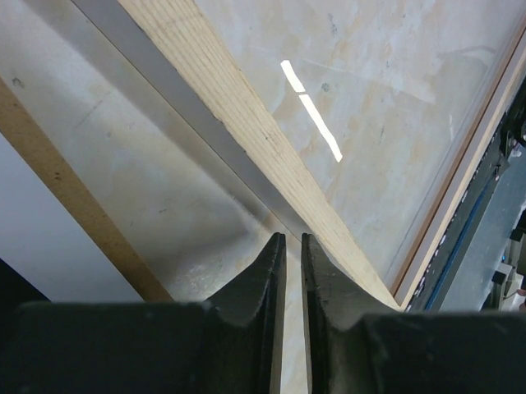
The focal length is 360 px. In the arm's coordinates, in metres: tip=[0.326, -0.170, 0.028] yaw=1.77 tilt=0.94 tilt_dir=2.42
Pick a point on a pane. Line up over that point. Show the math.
Pane: at (368, 71)
Going straight down, the gripper lands at: (266, 231)
Error right in the image ≈ 0.076 m
Error up in the image ≈ 0.066 m
Image right, in the arm's axes = (cos(yaw), sin(yaw)) = (cos(1.77), sin(1.77)) = (-0.198, 0.980)
Image up, in the arm's axes = (-sin(yaw), cos(yaw)) = (-0.980, -0.198)
Move = error right · image right + error up · image up = 0.076 · (-0.198, 0.980) + 0.066 · (-0.980, -0.198) = (-0.080, 0.061) m
Target = tip + move = (0.326, -0.170) + (-0.080, 0.061) = (0.246, -0.109) m
Distance to move = √((-0.080)² + 0.061²) = 0.101 m
Lined up before the move (within 0.02 m)? 0.101 ≥ 0.02, so no
